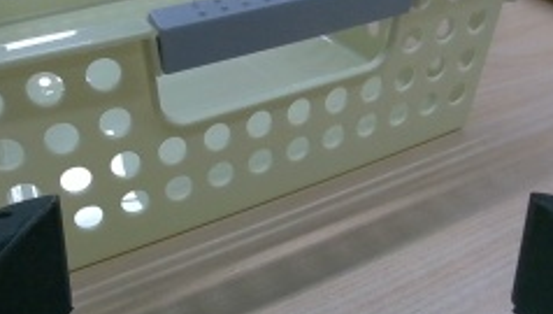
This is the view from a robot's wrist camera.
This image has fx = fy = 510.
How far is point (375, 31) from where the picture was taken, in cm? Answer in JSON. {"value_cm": 26.6}
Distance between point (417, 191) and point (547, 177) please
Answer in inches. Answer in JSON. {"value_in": 2.0}
